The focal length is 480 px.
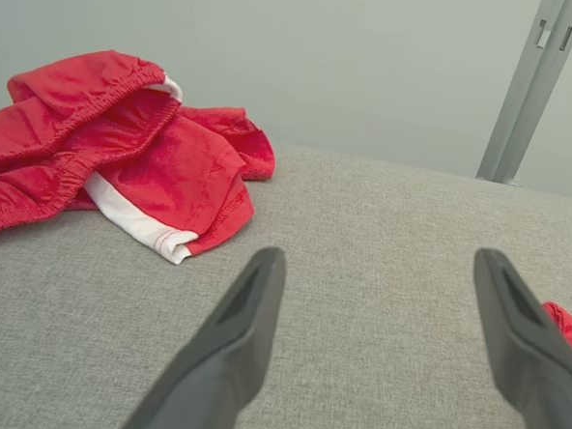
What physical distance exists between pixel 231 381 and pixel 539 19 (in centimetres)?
60.9

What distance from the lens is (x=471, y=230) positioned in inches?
14.17

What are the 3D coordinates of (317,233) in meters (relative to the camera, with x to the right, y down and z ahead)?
(0.022, 0.013, 0.331)

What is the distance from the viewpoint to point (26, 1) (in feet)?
2.22

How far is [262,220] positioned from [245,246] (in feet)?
0.11

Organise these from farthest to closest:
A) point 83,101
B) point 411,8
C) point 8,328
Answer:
1. point 411,8
2. point 83,101
3. point 8,328

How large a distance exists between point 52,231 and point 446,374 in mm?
244

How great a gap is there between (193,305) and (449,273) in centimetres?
16.7

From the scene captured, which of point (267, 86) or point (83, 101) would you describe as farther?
point (267, 86)

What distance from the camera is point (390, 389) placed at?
23.0cm

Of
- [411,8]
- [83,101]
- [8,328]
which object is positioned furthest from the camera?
[411,8]

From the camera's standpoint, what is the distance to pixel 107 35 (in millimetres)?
673

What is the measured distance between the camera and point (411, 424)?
0.21 m

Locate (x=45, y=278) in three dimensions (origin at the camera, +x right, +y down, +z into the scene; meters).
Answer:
(-0.127, 0.035, 0.273)

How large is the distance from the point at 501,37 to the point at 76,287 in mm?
533

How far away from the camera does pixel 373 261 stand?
0.31 meters

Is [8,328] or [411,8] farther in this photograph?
[411,8]

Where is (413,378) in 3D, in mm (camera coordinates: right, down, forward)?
(66, 86, 236)

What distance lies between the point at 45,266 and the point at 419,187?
285 millimetres

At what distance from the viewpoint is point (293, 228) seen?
333mm

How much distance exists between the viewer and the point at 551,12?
1.731 feet

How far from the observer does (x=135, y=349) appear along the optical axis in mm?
238
